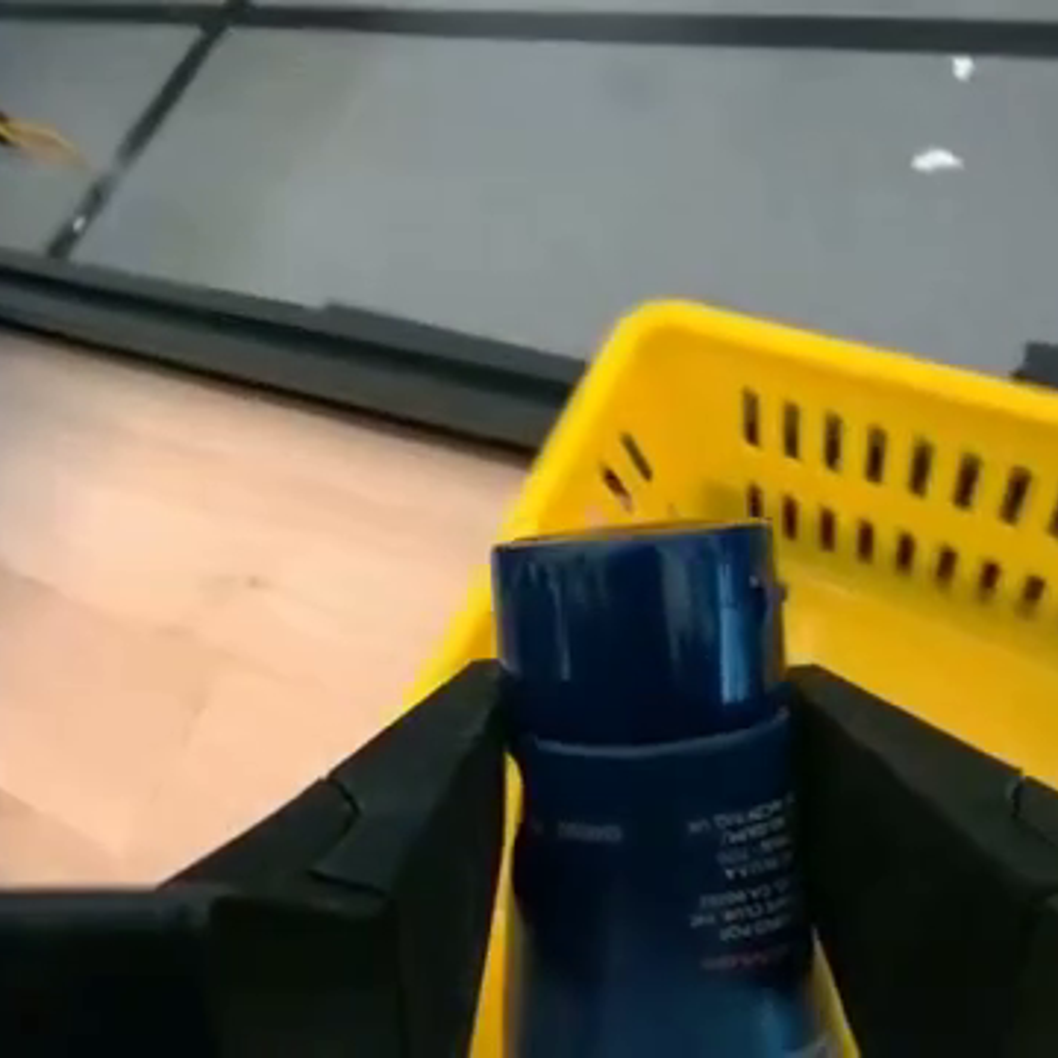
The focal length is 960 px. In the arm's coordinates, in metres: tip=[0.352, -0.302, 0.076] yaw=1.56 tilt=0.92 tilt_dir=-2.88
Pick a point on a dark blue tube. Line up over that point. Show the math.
Dark blue tube: at (633, 636)
Going straight down, the gripper lands at: (637, 703)
Gap right in the image ≈ 0.006 m
Gap up in the image ≈ -0.002 m
Image right, in the arm's axes = (cos(yaw), sin(yaw)) = (cos(1.56), sin(1.56)) = (0.011, 1.000)
Image up, in the arm's axes = (-sin(yaw), cos(yaw)) = (-1.000, 0.011)
Move = gap right × image right + gap up × image up = 0.006 × (0.011, 1.000) + (-0.002) × (-1.000, 0.011) = (0.002, 0.006) m
Goal = tip + move = (0.352, -0.302) + (0.002, 0.006) = (0.354, -0.296) m
Length of the move = √(0.002² + 0.006²) = 0.006 m
Lined up already (within 0.02 m)? 0.006 < 0.02, so yes
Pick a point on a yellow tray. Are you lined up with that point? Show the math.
Yellow tray: at (980, 559)
Going straight down, the gripper lands at: (637, 703)
Gap right in the image ≈ 0.047 m
Gap up in the image ≈ 0.037 m
Image right, in the arm's axes = (cos(yaw), sin(yaw)) = (cos(1.56), sin(1.56)) = (0.011, 1.000)
Image up, in the arm's axes = (-sin(yaw), cos(yaw)) = (-1.000, 0.011)
Move = gap right × image right + gap up × image up = 0.047 × (0.011, 1.000) + 0.037 × (-1.000, 0.011) = (-0.036, 0.047) m
Goal = tip + move = (0.352, -0.302) + (-0.036, 0.047) = (0.316, -0.255) m
Length of the move = √((-0.036)² + 0.047²) = 0.059 m
Lined up (within 0.02 m)? 0.059 ≥ 0.02, so no
